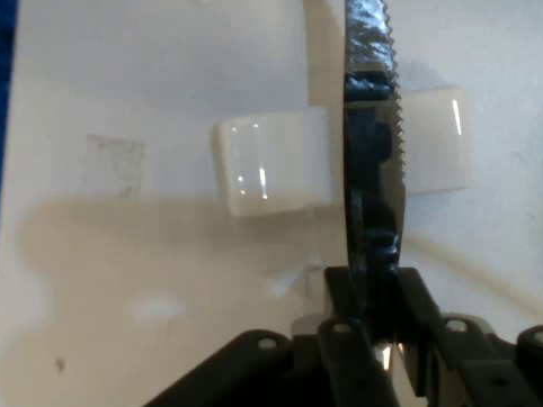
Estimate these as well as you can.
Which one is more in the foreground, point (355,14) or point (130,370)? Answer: point (355,14)
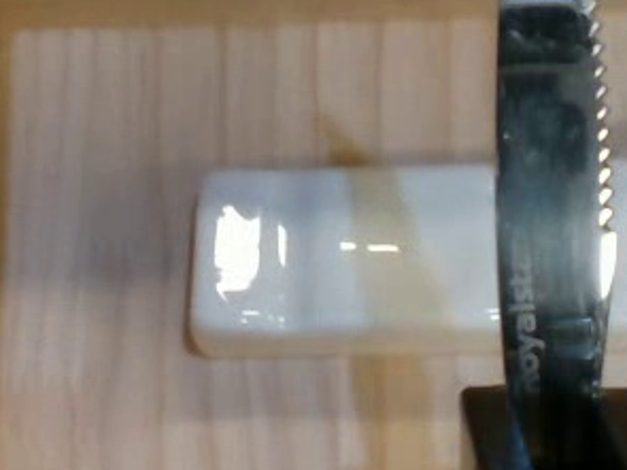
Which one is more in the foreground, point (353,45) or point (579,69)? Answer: point (579,69)
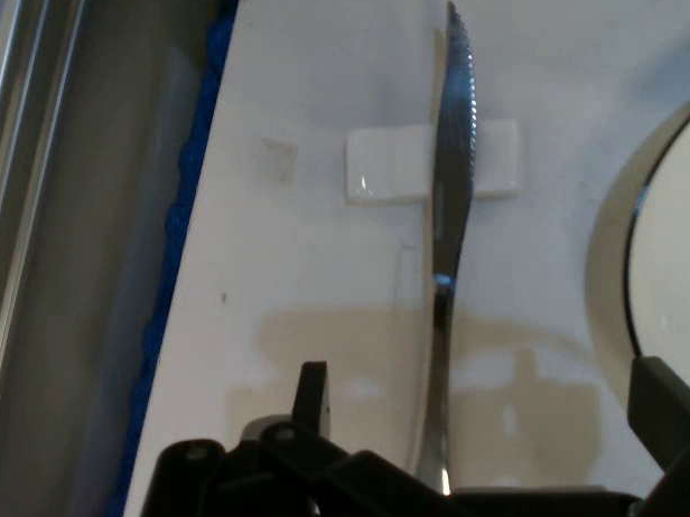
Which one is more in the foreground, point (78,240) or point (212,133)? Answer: point (212,133)
